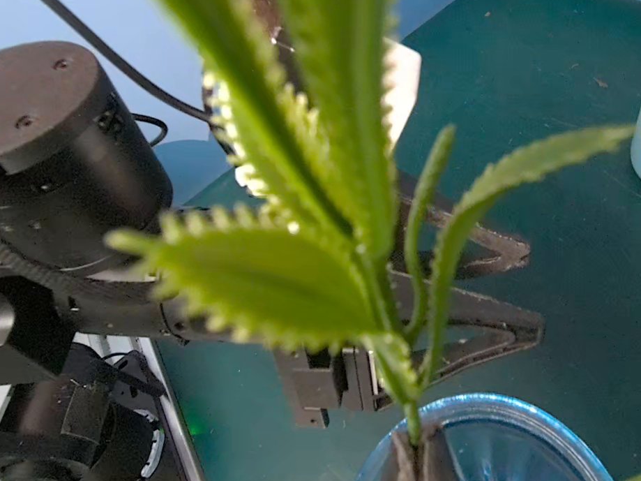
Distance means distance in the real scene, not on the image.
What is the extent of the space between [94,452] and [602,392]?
40.5cm

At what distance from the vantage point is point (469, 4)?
2.359ft

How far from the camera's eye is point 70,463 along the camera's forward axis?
1.298 feet

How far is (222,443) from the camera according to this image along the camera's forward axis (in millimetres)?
466

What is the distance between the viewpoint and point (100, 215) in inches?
7.00

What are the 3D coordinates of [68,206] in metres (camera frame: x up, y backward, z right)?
(0.011, -0.173, -0.081)

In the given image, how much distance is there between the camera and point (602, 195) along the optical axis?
444 millimetres

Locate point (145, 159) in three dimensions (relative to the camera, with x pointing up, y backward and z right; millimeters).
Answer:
(28, -181, -61)

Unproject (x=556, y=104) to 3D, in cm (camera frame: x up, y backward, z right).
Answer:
(15.9, -53.5, 29.7)

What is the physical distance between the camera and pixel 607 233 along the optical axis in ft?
1.38

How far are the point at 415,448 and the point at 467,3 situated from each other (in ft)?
2.56

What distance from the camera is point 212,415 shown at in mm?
488

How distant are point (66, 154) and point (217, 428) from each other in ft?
1.21

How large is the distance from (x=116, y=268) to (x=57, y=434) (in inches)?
9.33

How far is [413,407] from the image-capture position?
10.1cm

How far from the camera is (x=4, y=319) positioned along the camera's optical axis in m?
0.22
